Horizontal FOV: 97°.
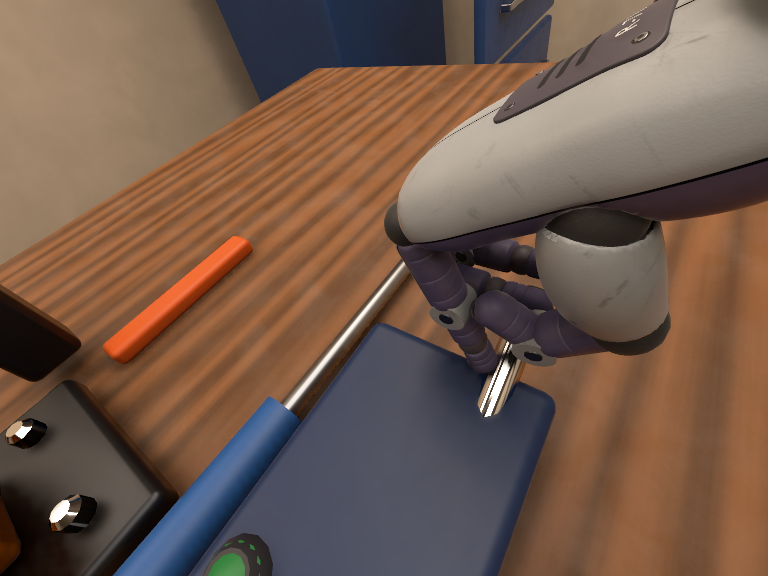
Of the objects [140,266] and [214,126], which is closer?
[140,266]

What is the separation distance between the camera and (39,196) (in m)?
1.752

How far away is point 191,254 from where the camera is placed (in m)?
0.444

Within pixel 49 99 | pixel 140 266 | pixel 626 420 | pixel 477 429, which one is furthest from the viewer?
pixel 49 99

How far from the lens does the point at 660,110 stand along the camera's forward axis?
0.065 meters

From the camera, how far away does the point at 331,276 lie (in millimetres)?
362

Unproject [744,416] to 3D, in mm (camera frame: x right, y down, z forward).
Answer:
(219, 78, 206)

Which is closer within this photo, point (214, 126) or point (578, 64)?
point (578, 64)

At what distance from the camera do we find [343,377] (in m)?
0.208

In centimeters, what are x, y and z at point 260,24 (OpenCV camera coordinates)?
(-63.1, -134.7, 173.8)

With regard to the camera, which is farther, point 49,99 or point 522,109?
point 49,99

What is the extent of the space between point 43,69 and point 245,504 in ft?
7.982

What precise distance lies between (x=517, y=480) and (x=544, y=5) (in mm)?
2302

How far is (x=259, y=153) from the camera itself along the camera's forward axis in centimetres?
61.4

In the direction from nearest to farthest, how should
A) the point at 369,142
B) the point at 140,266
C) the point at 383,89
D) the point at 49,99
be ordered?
the point at 140,266
the point at 369,142
the point at 383,89
the point at 49,99

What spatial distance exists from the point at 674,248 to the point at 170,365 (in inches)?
18.59

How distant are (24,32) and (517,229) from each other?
2.501 metres

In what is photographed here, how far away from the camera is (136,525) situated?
8.38 inches

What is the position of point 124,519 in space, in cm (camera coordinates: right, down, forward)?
(-16.3, 14.6, 21.4)

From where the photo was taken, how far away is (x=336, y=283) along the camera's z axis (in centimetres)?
35.4

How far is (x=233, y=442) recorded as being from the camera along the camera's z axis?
0.736ft

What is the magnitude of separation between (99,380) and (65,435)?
3.10 inches

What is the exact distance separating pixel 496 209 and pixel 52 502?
0.335 meters
